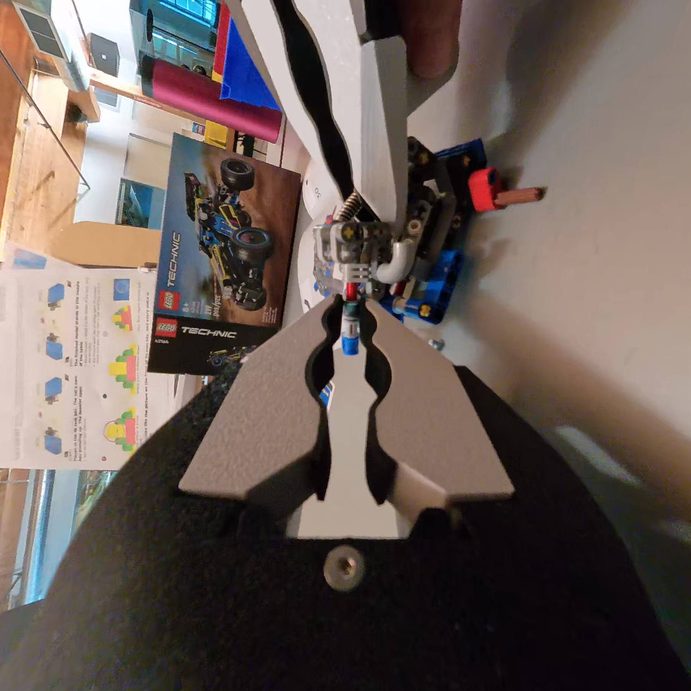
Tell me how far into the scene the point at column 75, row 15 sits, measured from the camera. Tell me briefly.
In camera coordinates, the point at column 75, row 15 has a depth of 4570 millimeters.

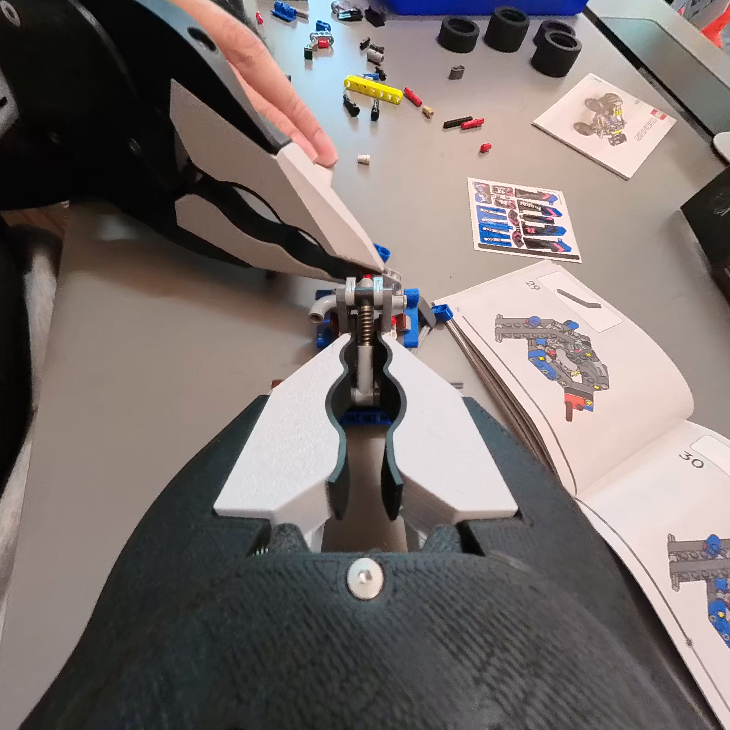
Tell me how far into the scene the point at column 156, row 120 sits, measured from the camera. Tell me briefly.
In camera coordinates, the point at column 156, row 120 has a depth of 119 millimeters.

